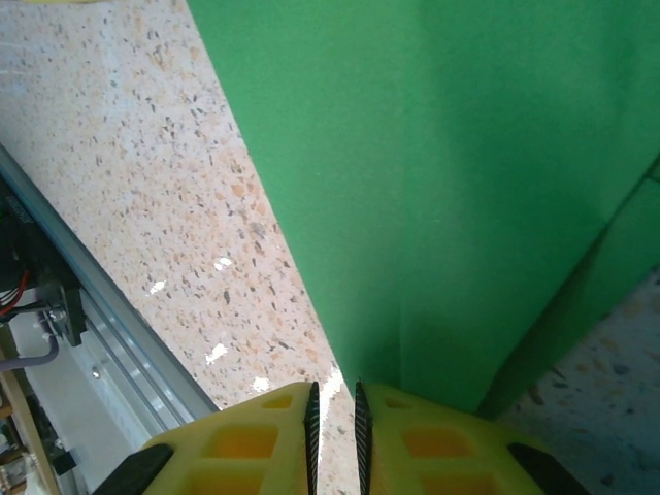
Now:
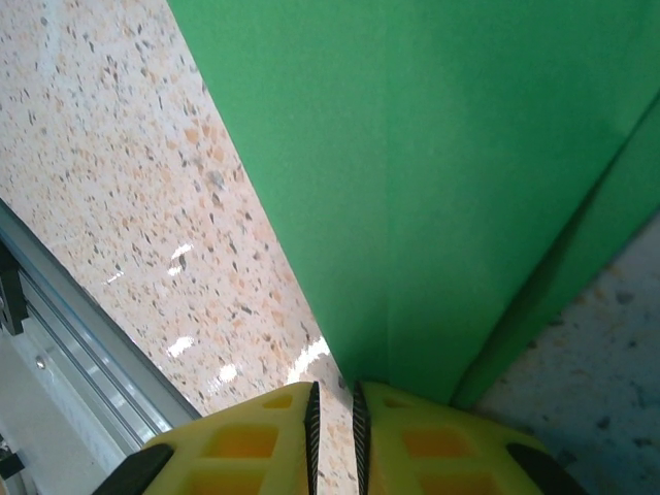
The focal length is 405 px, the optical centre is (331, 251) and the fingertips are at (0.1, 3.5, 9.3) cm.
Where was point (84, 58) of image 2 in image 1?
[146, 116]
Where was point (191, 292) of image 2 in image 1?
[234, 324]
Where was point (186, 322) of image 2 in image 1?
[227, 349]
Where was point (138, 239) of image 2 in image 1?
[188, 273]
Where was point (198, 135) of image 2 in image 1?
[243, 191]
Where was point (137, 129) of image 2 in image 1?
[190, 180]
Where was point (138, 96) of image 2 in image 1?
[192, 152]
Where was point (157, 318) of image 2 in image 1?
[202, 344]
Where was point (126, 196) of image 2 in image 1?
[178, 235]
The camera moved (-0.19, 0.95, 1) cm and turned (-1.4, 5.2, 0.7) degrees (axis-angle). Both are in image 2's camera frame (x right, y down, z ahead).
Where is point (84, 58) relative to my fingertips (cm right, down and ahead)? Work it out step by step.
In image 1: (146, 116)
Lens distortion: small
Without the rotation = (146, 116) rotated by (1.4, -5.2, -0.7) degrees = (96, 101)
Disparity in y = 101 - 58 = 43 px
Pixels from centre = 101 - 251 = -150 px
Depth = (focal length · move down - pixels from centre · move ahead) / disparity = (405 · 0.95 - (-150) · 1) / 43 = (384.75 - (-150)) / 43 = 534.75 / 43 = 12.4 cm
Right of the camera ≈ -7.7 cm
Down from the camera ≈ -6.0 cm
From the fingertips = (right, down, depth) - fingertips = (-7.7, -6.0, 12.4) - (0.1, 3.5, 9.3) = (-7.8, -9.5, 3.1) cm
Between the fingers? no
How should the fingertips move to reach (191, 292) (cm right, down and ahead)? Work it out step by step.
In image 1: (234, 324)
Lens distortion: small
Without the rotation = (234, 324) rotated by (1.4, -5.2, -0.7) degrees = (196, 317)
Disparity in y = 317 - 292 = 25 px
Pixels from centre = 317 - 251 = 66 px
Depth = (focal length · move down - pixels from centre · move ahead) / disparity = (405 · 0.95 - 66 · 1) / 25 = (384.75 - 66) / 25 = 318.75 / 25 = 12.8 cm
Right of the camera = (x - centre x) · depth / focal length = (191 - 331) · 12.8 / 405 = -4.4 cm
Down from the camera = (y - centre y) · depth / focal length = (292 - 251) · 12.8 / 405 = 1.3 cm
From the fingertips = (right, down, depth) - fingertips = (-4.4, 1.3, 12.8) - (0.1, 3.5, 9.3) = (-4.5, -2.2, 3.5) cm
Between the fingers? no
